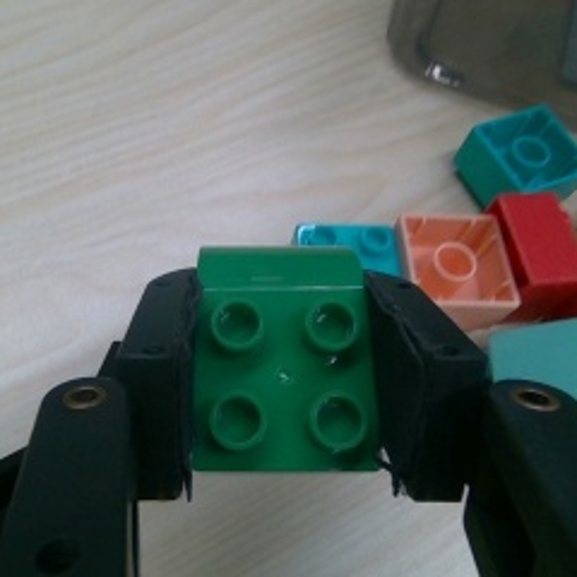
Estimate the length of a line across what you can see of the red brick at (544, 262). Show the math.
Actual size ≈ 3.7 cm
Edge pixels: (531, 196), (555, 311)
Size in the image = √((555 - 531)² + (311 - 196)²) = 117 px
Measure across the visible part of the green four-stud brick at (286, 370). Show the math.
Actual size ≈ 4.5 cm
Edge pixels: (286, 248), (286, 470)
Size in the image = 470 - 248 = 222 px
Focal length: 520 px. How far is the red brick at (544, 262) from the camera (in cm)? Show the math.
Depth = focal length · actual size / size in the image = 520 · 3.7 / 117 = 16.4 cm
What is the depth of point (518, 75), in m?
0.225
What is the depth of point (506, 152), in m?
0.196
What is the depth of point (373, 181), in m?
0.201
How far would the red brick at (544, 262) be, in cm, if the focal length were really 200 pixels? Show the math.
Depth = focal length · actual size / size in the image = 200 · 3.7 / 117 = 6.3 cm
